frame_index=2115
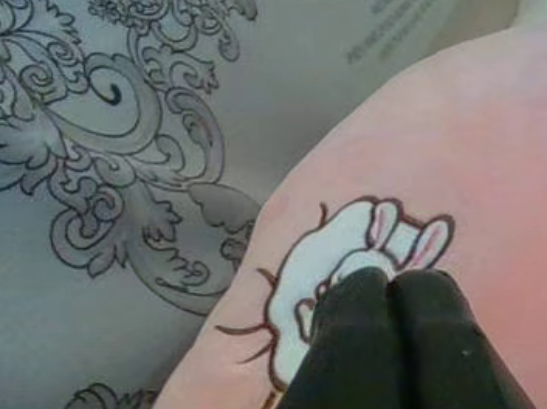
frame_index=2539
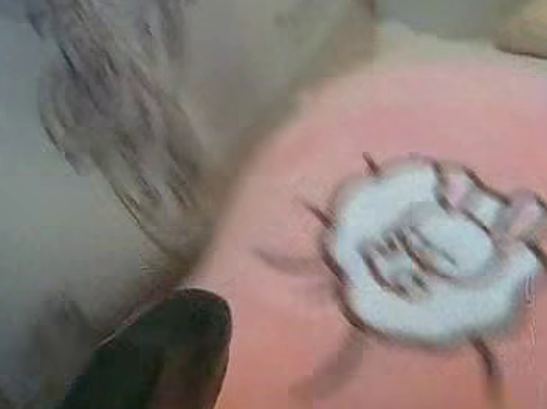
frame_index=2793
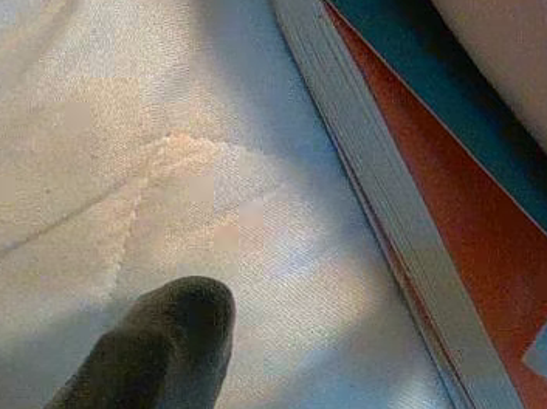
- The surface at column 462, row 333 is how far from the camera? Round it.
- 12cm
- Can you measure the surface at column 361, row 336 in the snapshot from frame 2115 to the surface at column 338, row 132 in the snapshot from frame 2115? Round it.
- 25cm
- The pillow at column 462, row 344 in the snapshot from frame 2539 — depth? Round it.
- 17cm
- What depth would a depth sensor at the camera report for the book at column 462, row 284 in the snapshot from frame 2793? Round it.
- 11cm
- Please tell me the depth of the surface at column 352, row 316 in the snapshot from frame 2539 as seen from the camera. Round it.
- 18cm
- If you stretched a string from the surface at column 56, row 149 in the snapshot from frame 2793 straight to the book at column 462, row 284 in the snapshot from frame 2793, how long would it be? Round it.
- 8cm
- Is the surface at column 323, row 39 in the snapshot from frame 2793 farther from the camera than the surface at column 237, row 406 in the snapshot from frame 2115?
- no
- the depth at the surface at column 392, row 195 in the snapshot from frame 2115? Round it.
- 23cm
